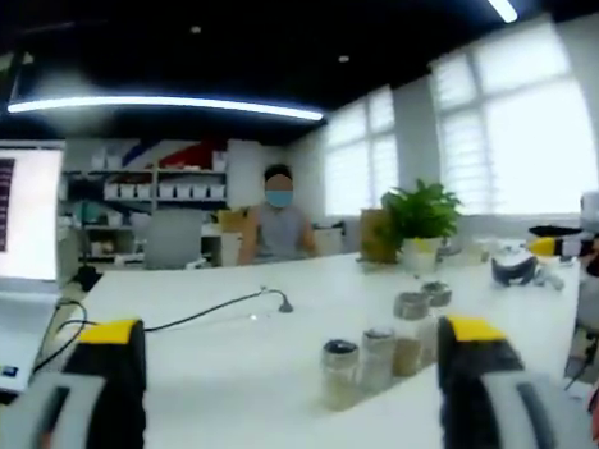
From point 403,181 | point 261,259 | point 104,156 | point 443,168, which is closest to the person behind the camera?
point 261,259

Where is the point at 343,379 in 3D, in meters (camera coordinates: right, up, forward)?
(0.052, -0.182, 0.271)

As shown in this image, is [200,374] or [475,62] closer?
[200,374]

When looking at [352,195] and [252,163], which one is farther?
[252,163]

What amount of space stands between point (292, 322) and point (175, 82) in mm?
3617

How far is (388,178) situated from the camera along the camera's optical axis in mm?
3335

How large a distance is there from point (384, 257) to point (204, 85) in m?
3.37

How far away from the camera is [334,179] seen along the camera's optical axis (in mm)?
4420

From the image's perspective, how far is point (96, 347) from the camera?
6.6cm

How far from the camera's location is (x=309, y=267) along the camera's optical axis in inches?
46.10

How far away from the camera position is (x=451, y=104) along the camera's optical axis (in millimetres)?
2313

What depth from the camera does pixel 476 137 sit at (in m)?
2.11

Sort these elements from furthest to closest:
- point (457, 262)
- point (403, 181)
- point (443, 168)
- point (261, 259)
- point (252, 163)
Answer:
1. point (252, 163)
2. point (403, 181)
3. point (443, 168)
4. point (261, 259)
5. point (457, 262)

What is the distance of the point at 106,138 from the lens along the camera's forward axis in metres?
4.06

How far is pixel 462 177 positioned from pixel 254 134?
14.578 feet

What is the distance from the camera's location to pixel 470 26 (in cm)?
179.4

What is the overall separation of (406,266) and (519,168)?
5.818ft

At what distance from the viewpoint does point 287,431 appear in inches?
9.34

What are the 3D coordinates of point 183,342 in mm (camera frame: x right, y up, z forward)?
(-220, -231, 444)

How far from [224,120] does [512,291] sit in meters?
5.40

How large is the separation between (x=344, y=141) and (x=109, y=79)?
369.1cm

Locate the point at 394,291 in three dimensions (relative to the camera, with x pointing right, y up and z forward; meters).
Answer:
(0.292, -0.207, 0.766)

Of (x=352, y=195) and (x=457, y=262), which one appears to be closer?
(x=457, y=262)
